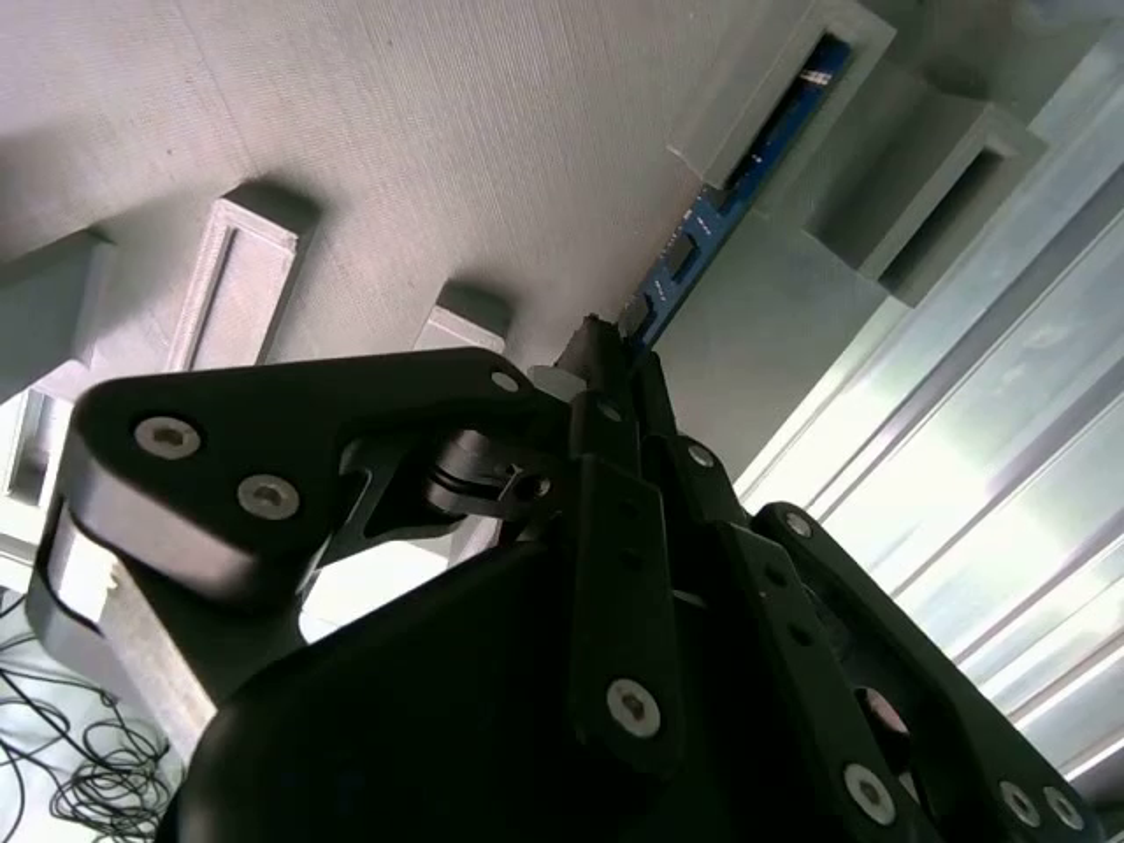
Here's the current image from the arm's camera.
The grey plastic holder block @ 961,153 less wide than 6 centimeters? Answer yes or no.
Yes.

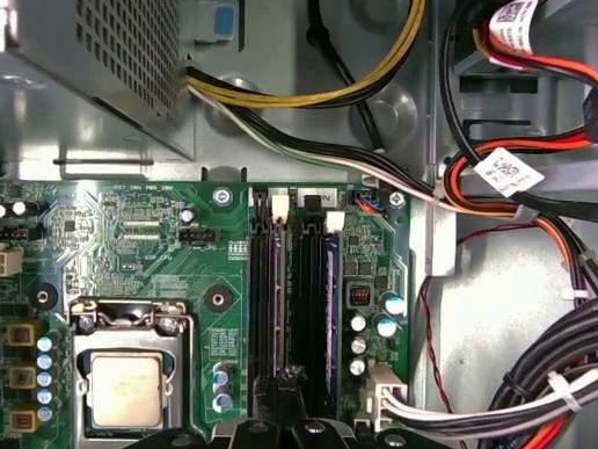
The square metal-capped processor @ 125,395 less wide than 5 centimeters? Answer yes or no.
Yes.

